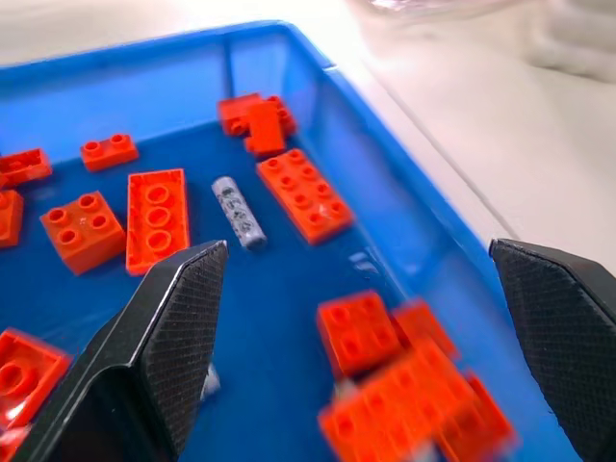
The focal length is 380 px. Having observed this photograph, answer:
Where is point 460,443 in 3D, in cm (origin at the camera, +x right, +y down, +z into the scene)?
(6.0, 8.1, 14.4)

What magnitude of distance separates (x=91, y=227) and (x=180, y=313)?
0.14m

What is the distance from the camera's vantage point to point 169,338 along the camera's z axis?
0.07m

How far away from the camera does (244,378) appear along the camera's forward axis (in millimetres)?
168

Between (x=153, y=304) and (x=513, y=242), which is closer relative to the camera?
(x=153, y=304)

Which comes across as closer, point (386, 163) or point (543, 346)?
point (543, 346)

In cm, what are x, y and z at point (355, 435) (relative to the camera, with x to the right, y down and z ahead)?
(1.9, 7.5, 13.7)

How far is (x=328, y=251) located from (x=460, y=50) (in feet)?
0.87

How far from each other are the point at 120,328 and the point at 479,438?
0.14 m

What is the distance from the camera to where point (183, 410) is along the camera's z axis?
0.07m

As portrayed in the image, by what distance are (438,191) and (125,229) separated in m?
0.16

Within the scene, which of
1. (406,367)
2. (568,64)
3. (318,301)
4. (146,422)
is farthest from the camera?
(568,64)

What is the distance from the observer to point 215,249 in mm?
93

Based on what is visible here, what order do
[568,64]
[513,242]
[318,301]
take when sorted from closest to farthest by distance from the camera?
[513,242]
[318,301]
[568,64]

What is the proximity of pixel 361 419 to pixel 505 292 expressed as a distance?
0.08 meters

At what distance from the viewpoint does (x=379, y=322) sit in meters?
0.17

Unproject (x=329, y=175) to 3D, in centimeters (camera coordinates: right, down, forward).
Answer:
(1.5, -3.3, 22.8)

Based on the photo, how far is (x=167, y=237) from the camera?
7.39 inches

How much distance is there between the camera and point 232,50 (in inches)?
8.94

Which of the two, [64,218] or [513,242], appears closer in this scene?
[513,242]

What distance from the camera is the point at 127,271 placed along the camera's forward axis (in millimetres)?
188

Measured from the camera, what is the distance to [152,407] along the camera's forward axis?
0.06 m
